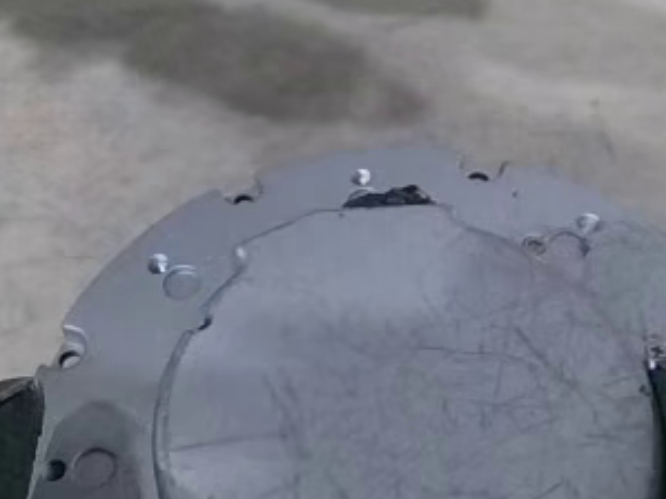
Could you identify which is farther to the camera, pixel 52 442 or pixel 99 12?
pixel 99 12

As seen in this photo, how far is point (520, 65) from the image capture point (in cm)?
20.8

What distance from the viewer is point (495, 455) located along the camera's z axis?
96 millimetres

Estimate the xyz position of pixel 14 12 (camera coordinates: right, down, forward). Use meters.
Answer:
(-0.081, -0.060, 0.224)

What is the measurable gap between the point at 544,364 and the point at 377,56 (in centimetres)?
12.3

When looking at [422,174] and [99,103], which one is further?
[99,103]

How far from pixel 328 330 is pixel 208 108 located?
108 millimetres

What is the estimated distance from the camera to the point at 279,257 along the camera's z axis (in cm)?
11.3

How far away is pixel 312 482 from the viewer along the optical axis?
93mm

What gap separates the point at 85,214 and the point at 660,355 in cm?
11.9

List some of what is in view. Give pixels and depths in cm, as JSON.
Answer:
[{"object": "lid", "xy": [402, 484], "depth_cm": 9.3}]

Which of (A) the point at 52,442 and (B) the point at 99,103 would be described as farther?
(B) the point at 99,103

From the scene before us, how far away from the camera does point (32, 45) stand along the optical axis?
0.708 feet

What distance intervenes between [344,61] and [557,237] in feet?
0.337

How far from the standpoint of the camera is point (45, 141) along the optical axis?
0.195m

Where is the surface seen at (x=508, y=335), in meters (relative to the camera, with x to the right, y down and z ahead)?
(0.021, 0.010, 0.105)

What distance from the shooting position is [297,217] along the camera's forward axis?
0.392 ft

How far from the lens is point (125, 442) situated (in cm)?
10.0
